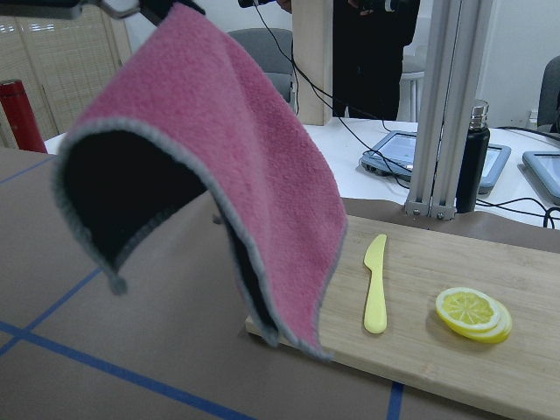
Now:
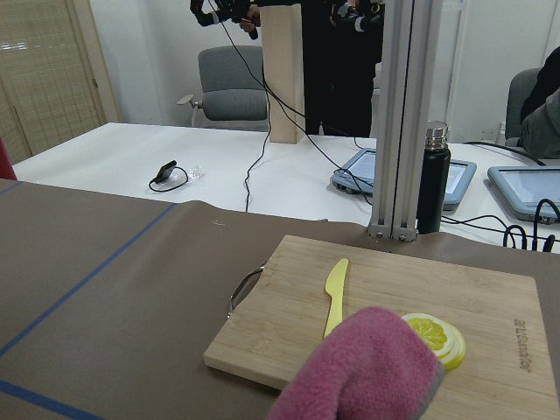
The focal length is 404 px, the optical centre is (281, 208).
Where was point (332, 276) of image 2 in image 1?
[371, 250]
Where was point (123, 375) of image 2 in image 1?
[167, 338]
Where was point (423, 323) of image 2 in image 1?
[468, 297]
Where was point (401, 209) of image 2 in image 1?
[440, 187]
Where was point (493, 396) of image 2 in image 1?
[542, 370]
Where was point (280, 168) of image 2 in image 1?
hidden
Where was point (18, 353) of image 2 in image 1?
[63, 314]
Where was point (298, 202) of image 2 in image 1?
hidden
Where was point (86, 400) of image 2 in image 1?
[131, 360]
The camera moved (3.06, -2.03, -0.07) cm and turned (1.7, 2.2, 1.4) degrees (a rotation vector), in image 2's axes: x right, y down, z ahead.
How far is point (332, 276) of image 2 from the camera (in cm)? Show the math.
In image 1: (371, 250)
Lens distortion: small
With the camera's turn undone = (371, 250) rotated by (-1.7, -2.2, -1.4) degrees = (356, 260)
Disparity in x = 356 - 332 = 24 px
Pixels from centre = 356 - 281 = 75 px
Depth = (focal length * move right - pixels from centre * move ahead) / disparity = (404 * 3.06 - 75 * (-0.07)) / 24 = (1236.24 - (-5.25)) / 24 = 1241.49 / 24 = 51.7 cm
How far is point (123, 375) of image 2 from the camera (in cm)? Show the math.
In image 1: (167, 338)
Lens distortion: small
With the camera's turn undone = (167, 338) rotated by (-1.7, -2.2, -1.4) degrees = (152, 356)
Disparity in x = 152 - 123 = 29 px
Pixels from centre = 152 - 281 = -129 px
Depth = (focal length * move right - pixels from centre * move ahead) / disparity = (404 * 3.06 - (-129) * (-0.07)) / 29 = (1236.24 - 9.03) / 29 = 1227.21 / 29 = 42.3 cm
